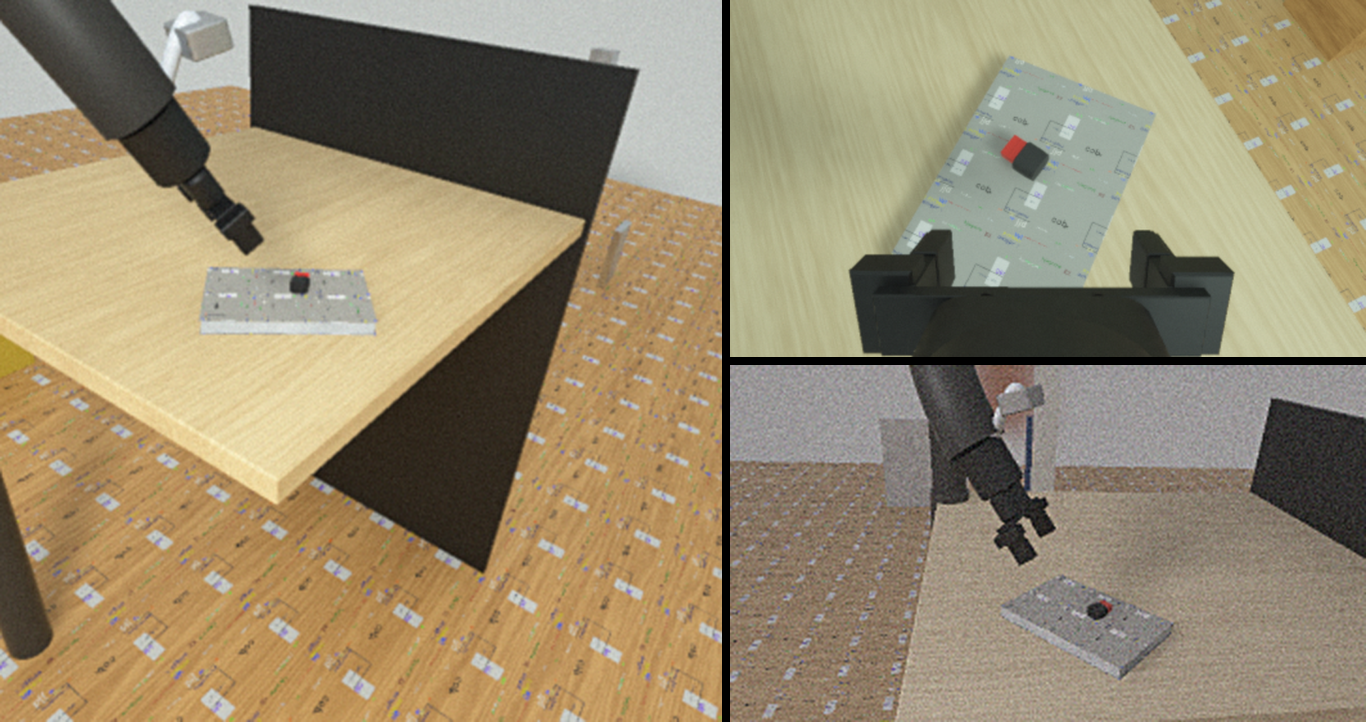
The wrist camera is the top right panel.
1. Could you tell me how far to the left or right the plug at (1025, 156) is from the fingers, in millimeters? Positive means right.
-13
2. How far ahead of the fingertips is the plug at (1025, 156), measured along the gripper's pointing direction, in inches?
4.3
